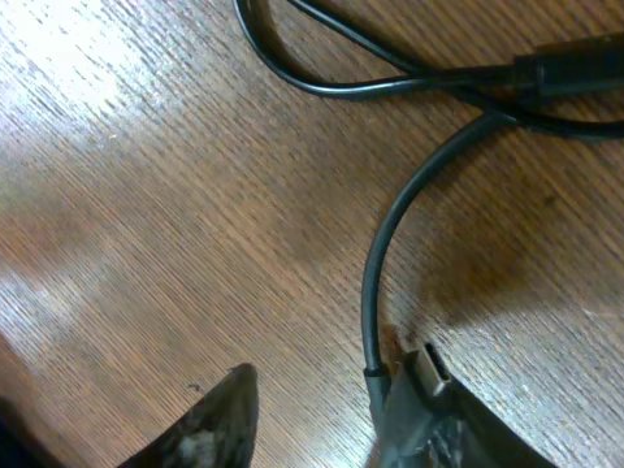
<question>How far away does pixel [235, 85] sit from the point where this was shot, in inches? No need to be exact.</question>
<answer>4 inches</answer>
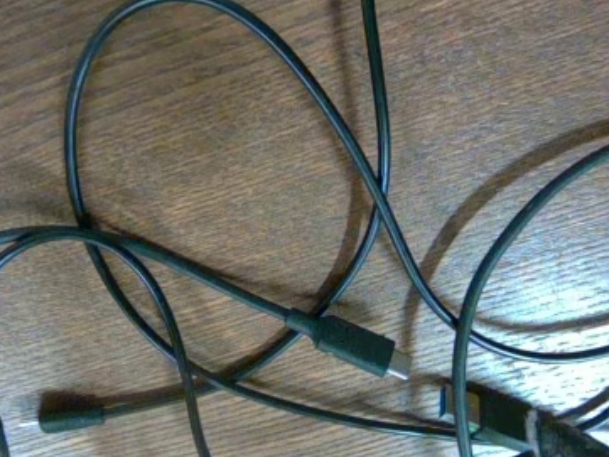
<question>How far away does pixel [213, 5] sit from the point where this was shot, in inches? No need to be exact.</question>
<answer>6 inches</answer>
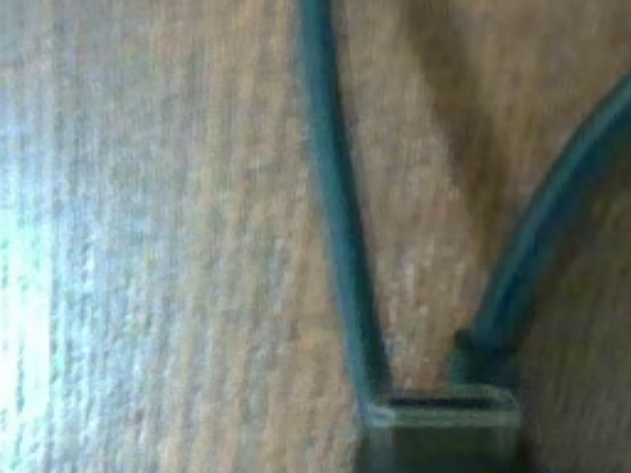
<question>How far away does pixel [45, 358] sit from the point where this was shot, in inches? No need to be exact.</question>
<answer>4 inches</answer>
